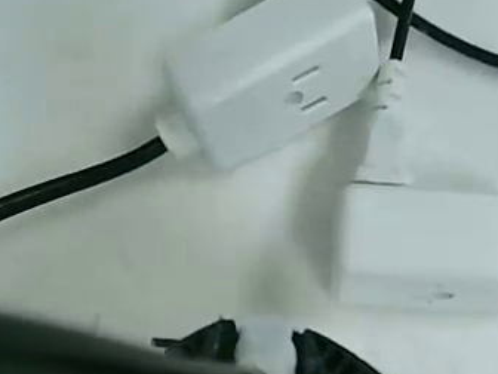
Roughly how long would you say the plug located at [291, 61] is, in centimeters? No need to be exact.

Around 6 cm, longest side.

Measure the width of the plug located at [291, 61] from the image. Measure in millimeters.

Around 32 mm across.

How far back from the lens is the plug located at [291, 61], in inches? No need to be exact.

Roughly 6 in.

